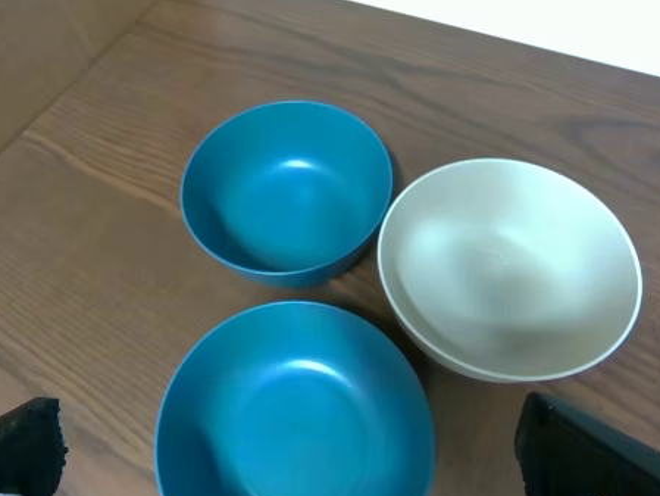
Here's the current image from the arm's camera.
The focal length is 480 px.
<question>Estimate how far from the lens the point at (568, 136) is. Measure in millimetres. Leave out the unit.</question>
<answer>471</answer>
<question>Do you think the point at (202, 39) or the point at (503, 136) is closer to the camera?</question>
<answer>point at (503, 136)</answer>
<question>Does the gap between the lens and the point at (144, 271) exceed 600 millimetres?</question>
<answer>no</answer>
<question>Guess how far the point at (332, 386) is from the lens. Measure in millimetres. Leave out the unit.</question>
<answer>352</answer>
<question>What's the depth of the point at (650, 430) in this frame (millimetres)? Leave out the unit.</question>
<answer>341</answer>
